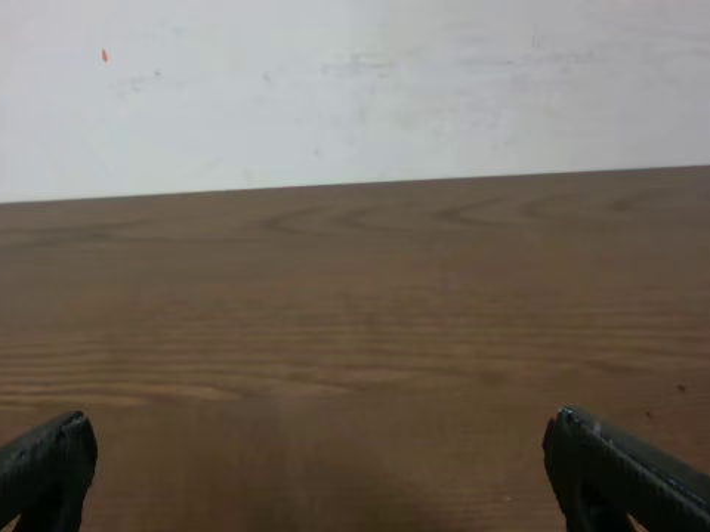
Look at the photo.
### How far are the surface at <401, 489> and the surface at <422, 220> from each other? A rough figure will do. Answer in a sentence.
distance from the surface at <401, 489> to the surface at <422, 220> is roughly 32 cm

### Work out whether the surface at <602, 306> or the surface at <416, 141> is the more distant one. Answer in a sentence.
Between the surface at <602, 306> and the surface at <416, 141>, the greater distance from the camera belongs to the surface at <416, 141>.

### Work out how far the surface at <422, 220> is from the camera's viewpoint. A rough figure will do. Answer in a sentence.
Seen from the camera, the surface at <422, 220> lies at a depth of 53 cm.

